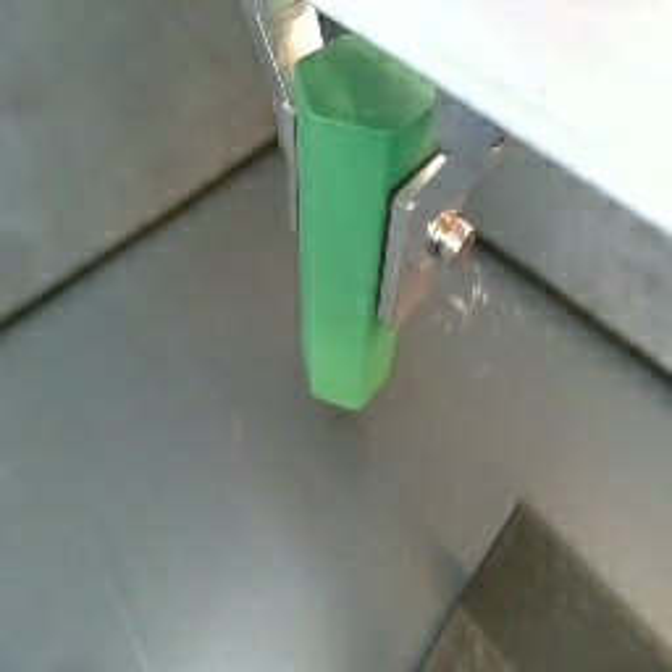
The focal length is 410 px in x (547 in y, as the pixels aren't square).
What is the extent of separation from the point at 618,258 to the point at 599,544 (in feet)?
0.387

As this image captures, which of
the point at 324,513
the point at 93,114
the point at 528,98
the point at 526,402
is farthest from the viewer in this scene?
the point at 93,114

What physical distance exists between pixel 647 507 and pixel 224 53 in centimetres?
32.8

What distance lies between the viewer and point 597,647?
0.454 ft

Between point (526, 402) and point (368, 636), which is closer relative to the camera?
point (368, 636)

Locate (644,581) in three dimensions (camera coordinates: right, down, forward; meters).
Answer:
(0.135, 0.078, 0.174)

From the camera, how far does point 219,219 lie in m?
0.287

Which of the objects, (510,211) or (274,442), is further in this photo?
(510,211)

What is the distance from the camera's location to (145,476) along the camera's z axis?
19.8 cm

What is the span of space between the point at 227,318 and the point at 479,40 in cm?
19.5

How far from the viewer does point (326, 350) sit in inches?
6.81

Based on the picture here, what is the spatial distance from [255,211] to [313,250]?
0.503 feet

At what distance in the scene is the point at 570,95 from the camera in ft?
0.213

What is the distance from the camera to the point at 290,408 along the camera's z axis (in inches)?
8.48

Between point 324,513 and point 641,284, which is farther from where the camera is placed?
point 641,284

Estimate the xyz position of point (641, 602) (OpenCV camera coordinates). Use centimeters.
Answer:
(13.1, 8.2, 17.0)

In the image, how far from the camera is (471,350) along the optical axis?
233mm

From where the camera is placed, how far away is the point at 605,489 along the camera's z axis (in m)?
0.193

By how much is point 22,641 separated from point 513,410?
0.767 ft

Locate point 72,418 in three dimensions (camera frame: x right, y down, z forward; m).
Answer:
(-0.134, 0.031, 0.213)

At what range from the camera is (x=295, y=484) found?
19.5 centimetres

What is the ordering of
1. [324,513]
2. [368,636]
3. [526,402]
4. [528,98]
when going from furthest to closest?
[526,402] → [324,513] → [368,636] → [528,98]

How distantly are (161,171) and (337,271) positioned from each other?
18.3cm
